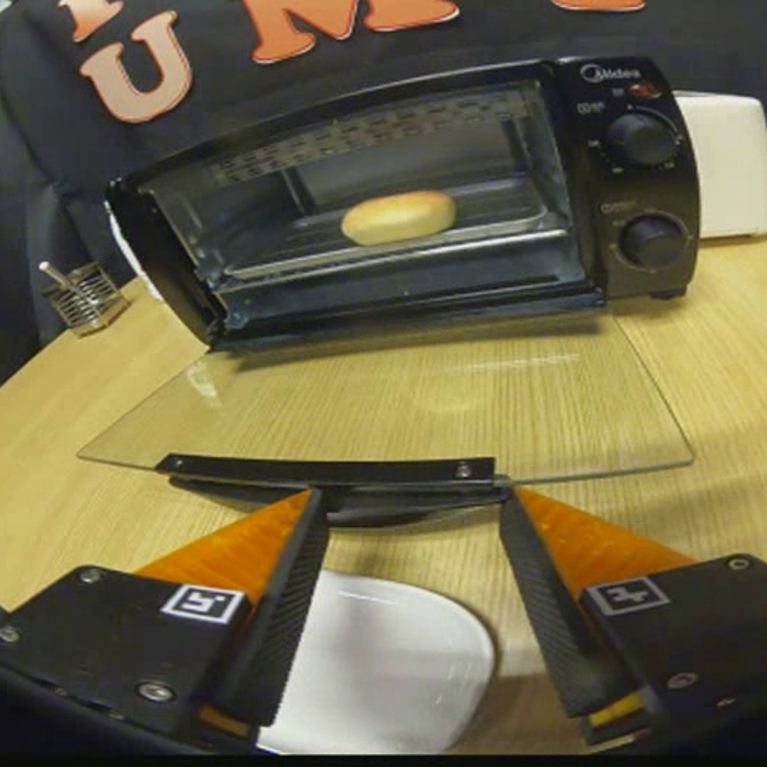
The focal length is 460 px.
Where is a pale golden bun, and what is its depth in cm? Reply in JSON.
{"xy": [397, 217], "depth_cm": 29.0}
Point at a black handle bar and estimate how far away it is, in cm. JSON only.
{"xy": [327, 470], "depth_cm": 17.9}
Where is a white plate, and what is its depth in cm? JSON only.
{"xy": [382, 669], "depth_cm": 12.2}
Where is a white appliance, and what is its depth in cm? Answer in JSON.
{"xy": [732, 160], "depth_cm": 29.1}
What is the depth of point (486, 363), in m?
0.283
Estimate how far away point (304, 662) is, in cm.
12.9
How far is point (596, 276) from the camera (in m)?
0.270
